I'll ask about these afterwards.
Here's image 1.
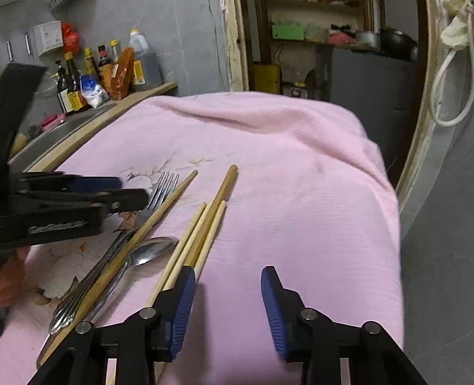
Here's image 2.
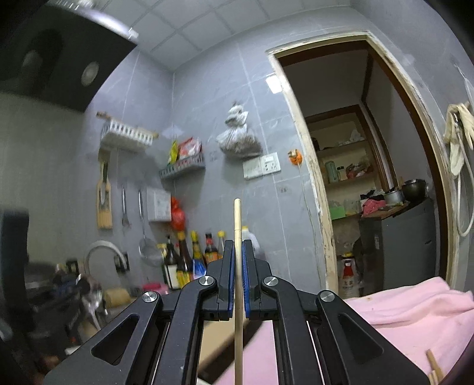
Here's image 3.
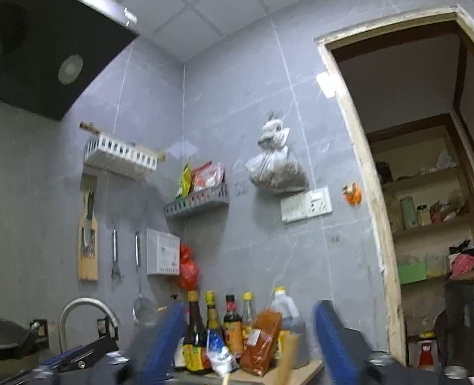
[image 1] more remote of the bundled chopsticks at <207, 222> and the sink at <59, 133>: sink
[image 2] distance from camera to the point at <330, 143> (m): 1.86
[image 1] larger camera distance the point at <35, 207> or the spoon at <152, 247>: spoon at <152, 247>
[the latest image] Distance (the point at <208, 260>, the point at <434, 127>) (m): 2.01
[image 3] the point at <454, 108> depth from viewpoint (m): 1.53
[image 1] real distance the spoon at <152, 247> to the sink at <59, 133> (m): 0.85
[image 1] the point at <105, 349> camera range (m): 0.05
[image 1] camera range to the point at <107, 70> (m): 0.69
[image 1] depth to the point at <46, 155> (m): 0.37
